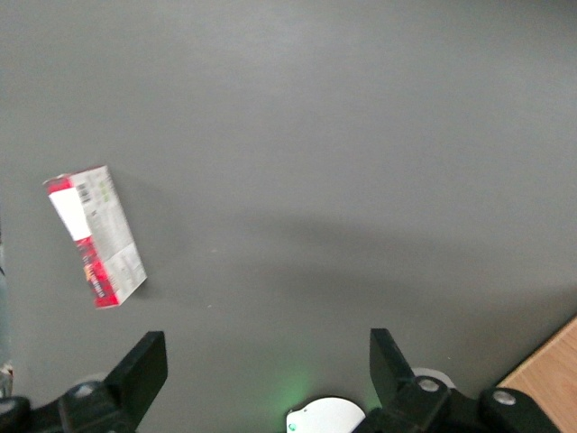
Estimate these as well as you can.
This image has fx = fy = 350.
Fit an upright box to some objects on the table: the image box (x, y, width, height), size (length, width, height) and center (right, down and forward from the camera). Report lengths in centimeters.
- red and white box: [44, 166, 102, 143], [20.8, 4.4, 10.6], [-30.0, 2.8, 57.0] cm

